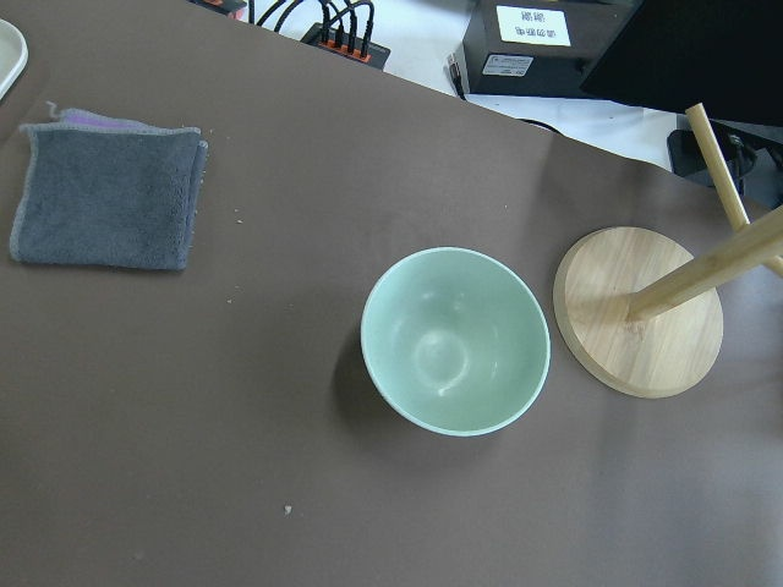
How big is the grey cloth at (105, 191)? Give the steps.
Real size ~ 12.4 cm
Opposite edges: (26, 183), (195, 202)
Size in pixels = sqrt((195 - 26)**2 + (202 - 183)**2) = 170 px
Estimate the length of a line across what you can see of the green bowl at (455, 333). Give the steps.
Real size ~ 13.3 cm
Opposite edges: (411, 254), (498, 428)
Size in pixels = sqrt((498 - 411)**2 + (428 - 254)**2) = 195 px
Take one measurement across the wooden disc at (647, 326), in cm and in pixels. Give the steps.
Real size ~ 14.8 cm
Opposite edges: (585, 236), (688, 386)
Size in pixels = sqrt((688 - 585)**2 + (386 - 236)**2) = 182 px
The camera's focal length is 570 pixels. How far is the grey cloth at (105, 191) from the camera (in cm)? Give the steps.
Depth = focal length * real size / size in pixels = 570 * 12.4 / 170 = 41.6 cm
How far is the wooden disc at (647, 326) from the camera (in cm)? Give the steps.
Depth = focal length * real size / size in pixels = 570 * 14.8 / 182 = 46.4 cm
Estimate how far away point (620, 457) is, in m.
0.44
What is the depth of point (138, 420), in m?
0.39
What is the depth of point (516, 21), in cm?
62.3
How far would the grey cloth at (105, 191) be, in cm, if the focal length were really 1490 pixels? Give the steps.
Depth = focal length * real size / size in pixels = 1490 * 12.4 / 170 = 108.7 cm
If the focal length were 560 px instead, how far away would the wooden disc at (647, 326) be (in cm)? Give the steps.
Depth = focal length * real size / size in pixels = 560 * 14.8 / 182 = 45.5 cm
